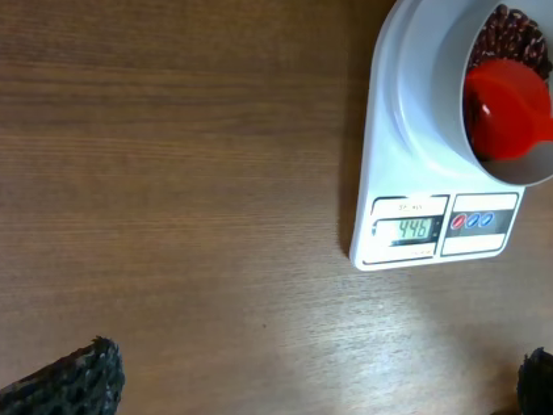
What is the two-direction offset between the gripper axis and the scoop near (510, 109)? 0.102 m right, then 0.024 m up
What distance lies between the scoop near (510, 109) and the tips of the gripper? 0.200 m
